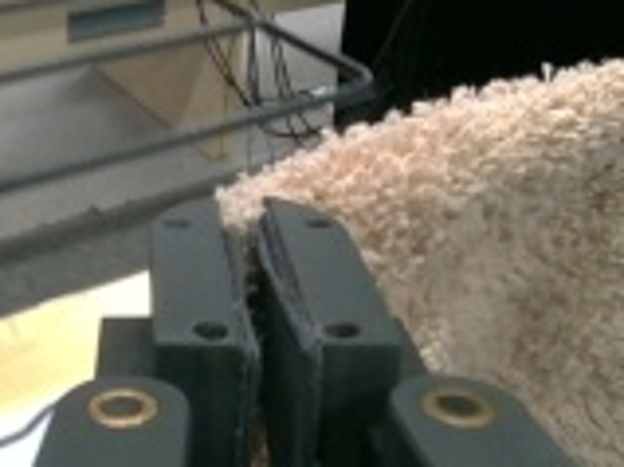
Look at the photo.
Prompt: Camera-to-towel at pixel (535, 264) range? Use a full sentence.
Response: The distance from the camera to the towel at pixel (535, 264) comes out to 162 mm.

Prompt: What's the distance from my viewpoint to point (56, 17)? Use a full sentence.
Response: The distance from the camera to point (56, 17) is 1514 mm.

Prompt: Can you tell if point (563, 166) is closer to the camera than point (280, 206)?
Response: No

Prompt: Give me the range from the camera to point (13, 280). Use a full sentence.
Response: The depth of point (13, 280) is 1484 mm.

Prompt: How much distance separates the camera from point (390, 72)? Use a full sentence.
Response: The distance from the camera to point (390, 72) comes out to 1643 mm.

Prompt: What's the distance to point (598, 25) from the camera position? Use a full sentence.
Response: Looking through the camera, point (598, 25) is about 1602 mm away.

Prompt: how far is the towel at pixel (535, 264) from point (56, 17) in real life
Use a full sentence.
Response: The vector from point (56, 17) to the towel at pixel (535, 264) has a length of 1500 mm.

